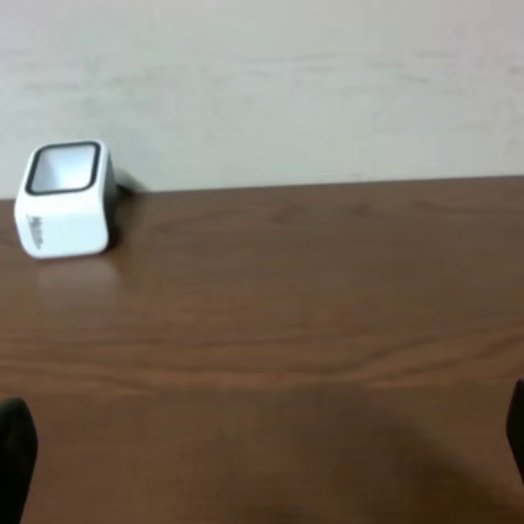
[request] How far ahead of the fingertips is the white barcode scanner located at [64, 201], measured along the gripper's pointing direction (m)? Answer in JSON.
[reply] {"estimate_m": 0.371}
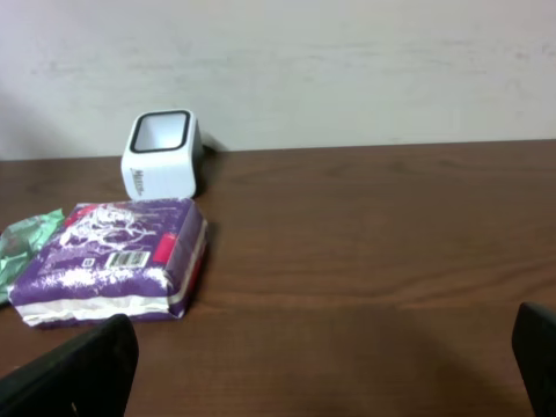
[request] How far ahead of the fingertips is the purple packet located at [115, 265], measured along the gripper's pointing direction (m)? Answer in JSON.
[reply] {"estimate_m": 0.177}
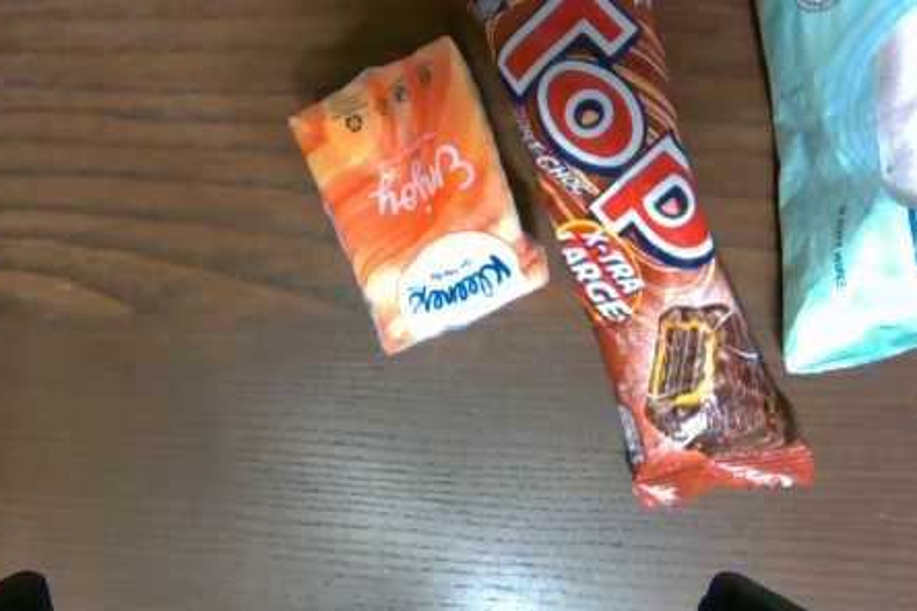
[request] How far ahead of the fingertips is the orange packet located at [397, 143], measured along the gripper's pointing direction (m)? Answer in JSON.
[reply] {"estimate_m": 0.121}
